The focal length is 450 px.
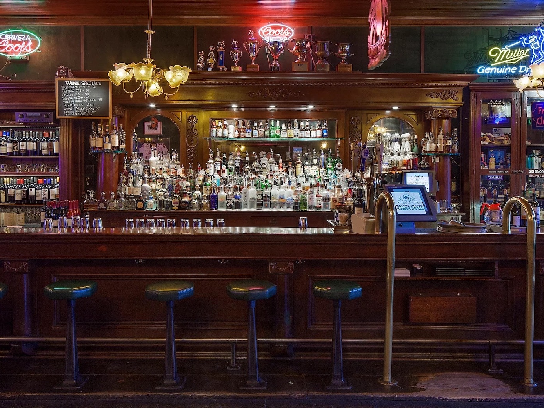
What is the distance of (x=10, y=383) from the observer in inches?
110

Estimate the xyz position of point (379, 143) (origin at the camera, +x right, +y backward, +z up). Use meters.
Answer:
(1.48, -6.14, 0.83)

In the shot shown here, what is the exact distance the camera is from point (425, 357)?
125 inches

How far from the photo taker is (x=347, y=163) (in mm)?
6244

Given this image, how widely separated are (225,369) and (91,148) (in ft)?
13.2

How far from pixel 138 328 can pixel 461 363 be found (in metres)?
2.30

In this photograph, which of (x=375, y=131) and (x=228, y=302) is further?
(x=375, y=131)

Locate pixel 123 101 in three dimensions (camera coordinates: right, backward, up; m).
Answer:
(-1.98, -6.00, 1.36)

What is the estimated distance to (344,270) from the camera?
321 centimetres

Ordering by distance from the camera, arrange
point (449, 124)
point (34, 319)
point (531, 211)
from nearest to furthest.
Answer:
point (531, 211) → point (34, 319) → point (449, 124)

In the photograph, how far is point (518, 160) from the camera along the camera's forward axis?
6.14 m

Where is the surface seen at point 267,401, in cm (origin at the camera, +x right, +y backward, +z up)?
(-3, -265, -117)

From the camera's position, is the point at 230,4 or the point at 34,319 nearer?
the point at 34,319

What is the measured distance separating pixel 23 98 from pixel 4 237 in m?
3.63

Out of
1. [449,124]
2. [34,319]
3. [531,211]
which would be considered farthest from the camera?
[449,124]

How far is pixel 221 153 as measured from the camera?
6293 mm

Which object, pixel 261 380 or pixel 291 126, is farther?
pixel 291 126

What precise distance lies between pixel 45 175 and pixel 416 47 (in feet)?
18.3

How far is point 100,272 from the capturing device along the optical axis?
10.7 feet

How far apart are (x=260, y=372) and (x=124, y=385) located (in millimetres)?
855

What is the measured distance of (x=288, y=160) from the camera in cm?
626

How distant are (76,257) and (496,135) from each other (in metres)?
5.61

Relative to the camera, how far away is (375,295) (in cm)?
322
